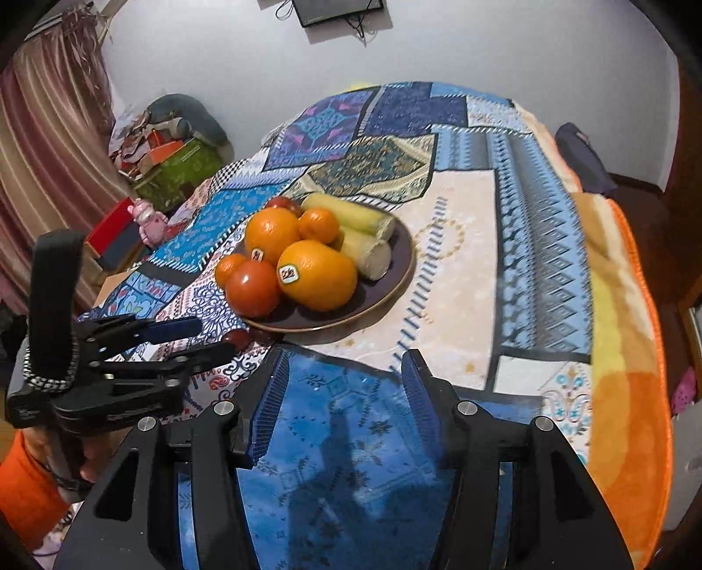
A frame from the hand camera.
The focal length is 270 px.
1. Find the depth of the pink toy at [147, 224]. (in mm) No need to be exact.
823 mm
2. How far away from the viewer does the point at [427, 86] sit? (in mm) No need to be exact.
496 mm
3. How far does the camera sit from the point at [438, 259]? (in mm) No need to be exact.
235 mm
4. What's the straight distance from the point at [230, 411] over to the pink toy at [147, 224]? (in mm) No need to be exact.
1083 mm
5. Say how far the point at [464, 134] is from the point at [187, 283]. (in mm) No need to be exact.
482 mm
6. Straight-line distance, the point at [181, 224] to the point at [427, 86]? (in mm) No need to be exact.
922 mm
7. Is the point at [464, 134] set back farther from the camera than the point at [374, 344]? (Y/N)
Y
